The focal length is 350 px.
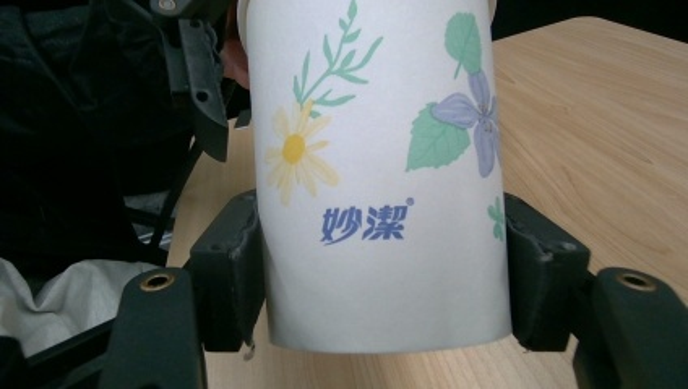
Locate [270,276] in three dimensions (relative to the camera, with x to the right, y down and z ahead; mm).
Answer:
(-16, 18, 77)

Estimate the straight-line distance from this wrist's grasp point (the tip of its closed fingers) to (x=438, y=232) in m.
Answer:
0.047

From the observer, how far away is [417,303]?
6.5 cm

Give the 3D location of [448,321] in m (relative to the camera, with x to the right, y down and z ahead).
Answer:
(0.020, 0.024, 0.066)

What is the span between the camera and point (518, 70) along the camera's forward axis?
431mm

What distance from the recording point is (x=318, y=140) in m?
0.068

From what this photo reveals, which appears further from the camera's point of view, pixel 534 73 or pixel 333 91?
pixel 534 73

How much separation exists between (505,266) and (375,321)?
0.104 ft

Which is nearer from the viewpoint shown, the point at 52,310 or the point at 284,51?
the point at 284,51

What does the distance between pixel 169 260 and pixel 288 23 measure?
0.975ft

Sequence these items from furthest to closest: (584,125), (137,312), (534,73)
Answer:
(534,73) → (584,125) → (137,312)

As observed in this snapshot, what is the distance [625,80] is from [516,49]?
0.143 meters

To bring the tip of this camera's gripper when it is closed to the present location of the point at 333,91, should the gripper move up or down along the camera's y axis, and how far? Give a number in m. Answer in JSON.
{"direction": "up", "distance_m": 0.026}

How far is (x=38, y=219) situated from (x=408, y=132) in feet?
1.345

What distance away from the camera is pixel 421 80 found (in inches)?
2.62

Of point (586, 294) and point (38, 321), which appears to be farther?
point (38, 321)

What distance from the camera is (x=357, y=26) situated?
2.60 inches

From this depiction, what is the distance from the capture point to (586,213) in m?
0.258

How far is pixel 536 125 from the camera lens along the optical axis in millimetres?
345

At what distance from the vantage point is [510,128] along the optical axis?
35.0 cm

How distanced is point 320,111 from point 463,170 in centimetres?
3.0

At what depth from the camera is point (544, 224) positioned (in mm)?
77

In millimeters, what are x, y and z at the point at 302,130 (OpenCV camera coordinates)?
(-8, -13, 69)

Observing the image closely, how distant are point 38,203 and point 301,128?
1.393 ft

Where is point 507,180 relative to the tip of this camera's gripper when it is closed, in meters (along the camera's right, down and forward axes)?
(0.130, -0.018, 0.186)

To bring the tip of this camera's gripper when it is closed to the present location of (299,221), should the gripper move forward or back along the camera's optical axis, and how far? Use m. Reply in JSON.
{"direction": "back", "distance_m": 0.042}

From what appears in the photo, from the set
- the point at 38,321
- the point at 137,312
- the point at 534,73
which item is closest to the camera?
the point at 137,312
